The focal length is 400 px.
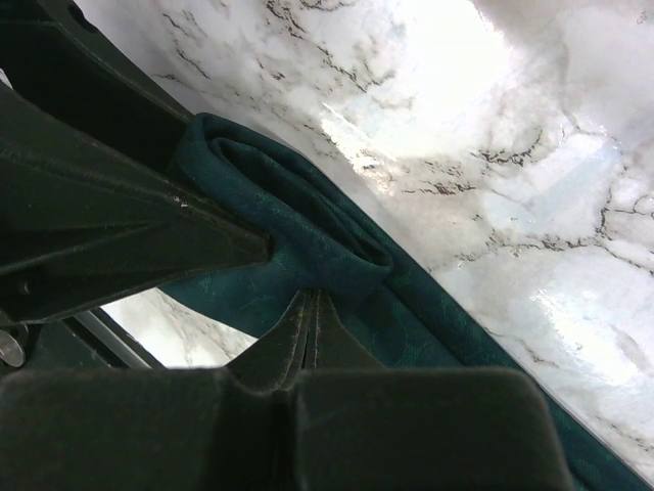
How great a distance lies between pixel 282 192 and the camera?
0.475 feet

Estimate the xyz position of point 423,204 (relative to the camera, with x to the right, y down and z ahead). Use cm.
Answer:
(3.4, -1.6, 14.7)

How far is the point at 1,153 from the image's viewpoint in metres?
0.088

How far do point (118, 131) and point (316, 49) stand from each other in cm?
7.3

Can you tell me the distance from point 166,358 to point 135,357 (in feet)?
0.085

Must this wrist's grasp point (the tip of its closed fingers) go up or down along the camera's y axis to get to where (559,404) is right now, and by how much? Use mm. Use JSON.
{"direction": "down", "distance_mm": 42}

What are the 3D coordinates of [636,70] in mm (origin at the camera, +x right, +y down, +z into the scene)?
(87, -50, 112)

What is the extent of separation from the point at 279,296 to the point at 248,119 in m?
0.072

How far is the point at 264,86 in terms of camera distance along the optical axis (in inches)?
5.99

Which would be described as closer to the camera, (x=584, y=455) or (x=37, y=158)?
(x=37, y=158)

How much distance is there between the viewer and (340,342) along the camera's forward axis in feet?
0.308

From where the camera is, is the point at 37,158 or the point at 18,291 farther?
the point at 18,291

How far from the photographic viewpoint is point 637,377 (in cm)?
14.2

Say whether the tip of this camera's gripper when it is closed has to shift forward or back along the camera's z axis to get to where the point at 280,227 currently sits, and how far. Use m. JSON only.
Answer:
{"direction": "back", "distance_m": 0.020}

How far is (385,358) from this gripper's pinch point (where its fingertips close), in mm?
39

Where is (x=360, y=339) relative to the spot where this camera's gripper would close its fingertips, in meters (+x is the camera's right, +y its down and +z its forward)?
(0.018, 0.016, 0.009)

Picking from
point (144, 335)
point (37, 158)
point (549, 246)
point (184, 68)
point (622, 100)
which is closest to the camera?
point (37, 158)

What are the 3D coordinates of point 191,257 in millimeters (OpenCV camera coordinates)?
(-42, 3, 121)

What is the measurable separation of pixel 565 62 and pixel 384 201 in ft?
0.231

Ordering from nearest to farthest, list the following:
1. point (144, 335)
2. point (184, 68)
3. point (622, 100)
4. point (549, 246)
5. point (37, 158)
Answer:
point (37, 158), point (622, 100), point (549, 246), point (184, 68), point (144, 335)

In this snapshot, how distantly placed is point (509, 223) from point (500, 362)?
5.6 cm

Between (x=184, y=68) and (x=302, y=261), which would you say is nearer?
(x=302, y=261)

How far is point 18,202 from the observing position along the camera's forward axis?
0.105 m

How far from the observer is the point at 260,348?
0.091 metres

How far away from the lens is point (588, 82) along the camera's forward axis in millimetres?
117

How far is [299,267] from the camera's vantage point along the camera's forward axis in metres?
0.136
